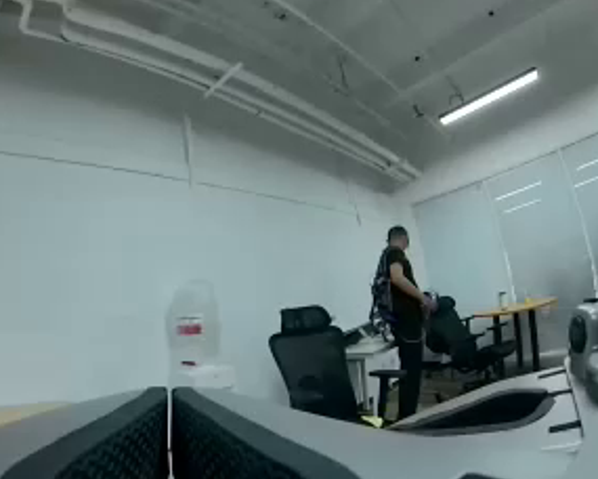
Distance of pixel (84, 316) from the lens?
~137 cm
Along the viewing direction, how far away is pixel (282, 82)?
~329 cm
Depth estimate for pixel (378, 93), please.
~440 cm
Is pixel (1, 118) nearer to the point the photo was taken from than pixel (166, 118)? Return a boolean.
true
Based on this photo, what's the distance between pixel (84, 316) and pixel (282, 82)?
~300 cm
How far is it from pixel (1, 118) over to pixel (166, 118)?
~123 cm
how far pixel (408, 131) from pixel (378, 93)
~119 cm
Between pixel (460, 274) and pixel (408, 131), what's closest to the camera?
pixel (460, 274)
